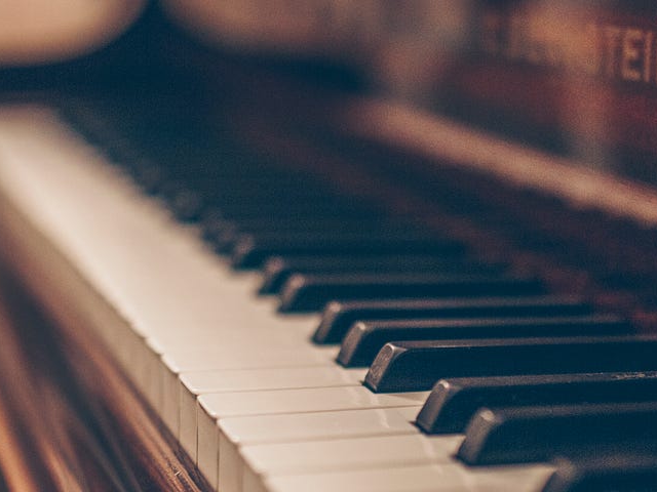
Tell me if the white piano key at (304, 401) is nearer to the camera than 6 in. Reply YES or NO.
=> NO
